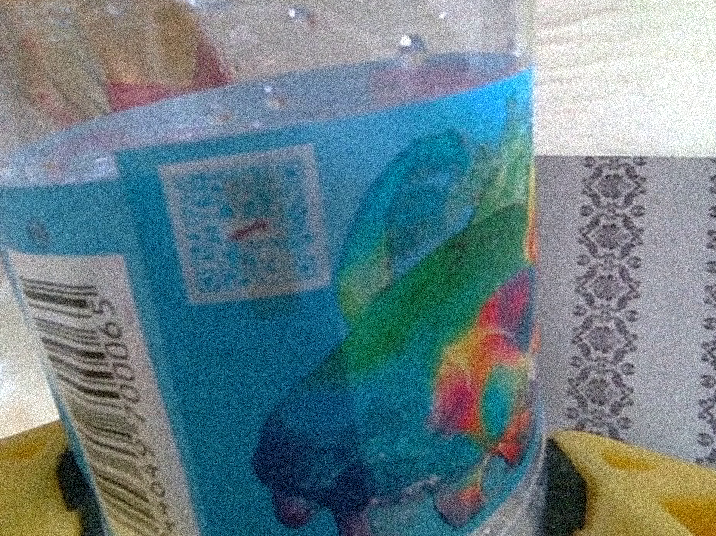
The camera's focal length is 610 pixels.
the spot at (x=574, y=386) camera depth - 73 cm
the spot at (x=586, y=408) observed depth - 72 cm
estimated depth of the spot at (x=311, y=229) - 5 cm
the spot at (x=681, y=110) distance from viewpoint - 27 cm
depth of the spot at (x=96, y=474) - 7 cm
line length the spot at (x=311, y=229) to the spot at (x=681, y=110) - 27 cm
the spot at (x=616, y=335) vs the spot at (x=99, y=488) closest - the spot at (x=99, y=488)
